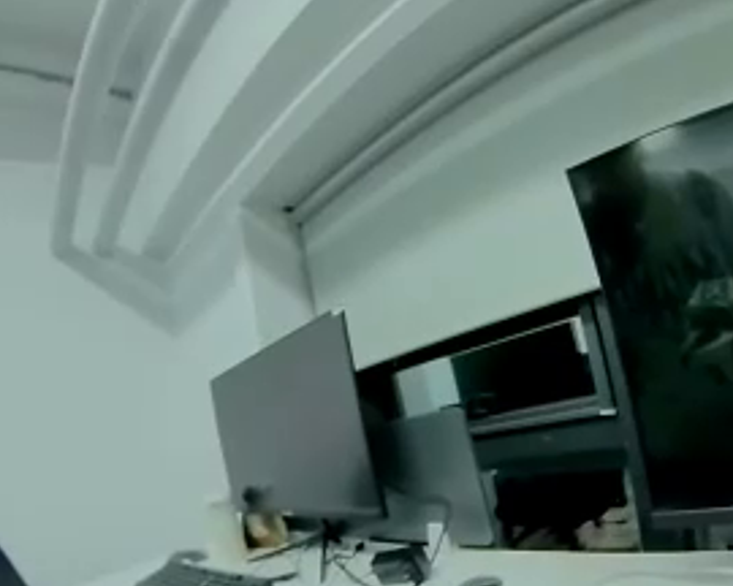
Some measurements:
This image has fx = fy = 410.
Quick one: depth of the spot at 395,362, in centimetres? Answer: 118.4
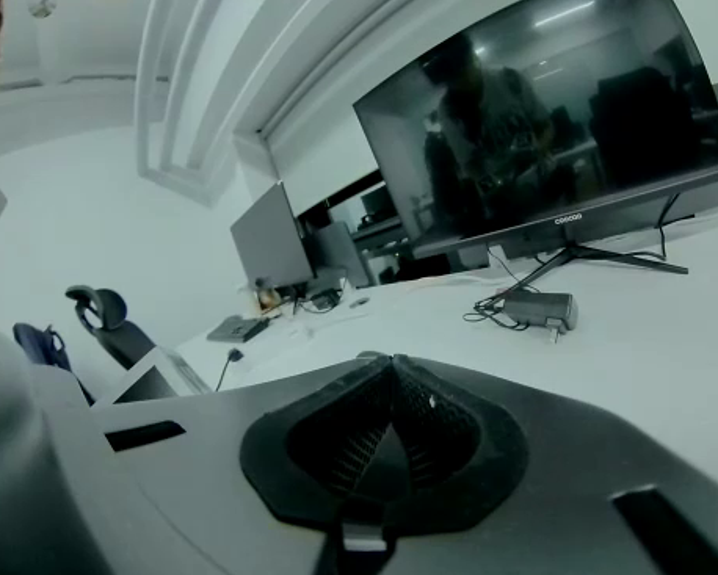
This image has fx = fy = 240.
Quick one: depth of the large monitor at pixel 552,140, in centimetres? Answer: 22.8
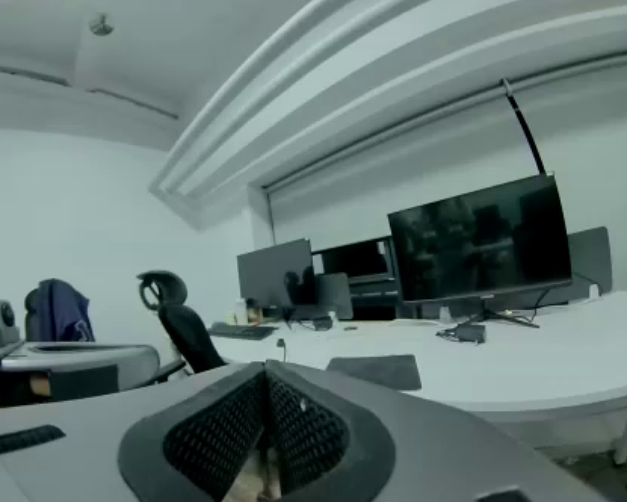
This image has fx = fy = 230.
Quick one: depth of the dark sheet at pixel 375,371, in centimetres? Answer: 57.8
